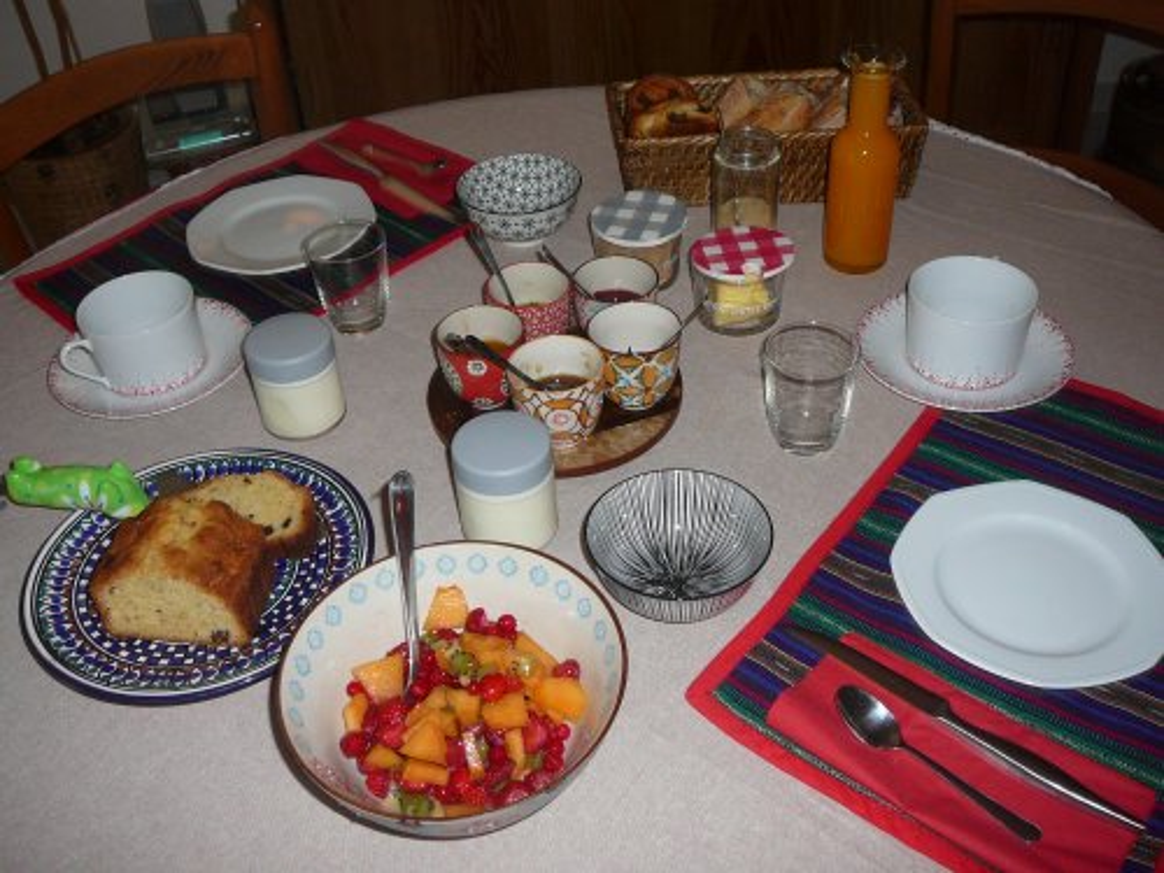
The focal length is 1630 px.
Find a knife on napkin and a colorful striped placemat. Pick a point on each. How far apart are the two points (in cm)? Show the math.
Knife on napkin: at (962, 727), depth ≈ 95.1 cm
Colorful striped placemat: at (257, 287), depth ≈ 135.1 cm
Offset in the image plane ≈ 57.1 cm
Depth offset = 135.1 − 95.1 = 40.0 cm
Straight-line distance = √(offset in the image plane² + depth offset²) = √(57.1² + 40.0²) = 69.7 cm
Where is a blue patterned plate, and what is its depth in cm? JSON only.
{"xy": [185, 664], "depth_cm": 102.0}
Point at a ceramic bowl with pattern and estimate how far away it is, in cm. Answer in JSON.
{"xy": [382, 629], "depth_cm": 100.0}
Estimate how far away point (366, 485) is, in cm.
114.5
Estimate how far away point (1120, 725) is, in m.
0.958
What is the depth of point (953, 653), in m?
0.994
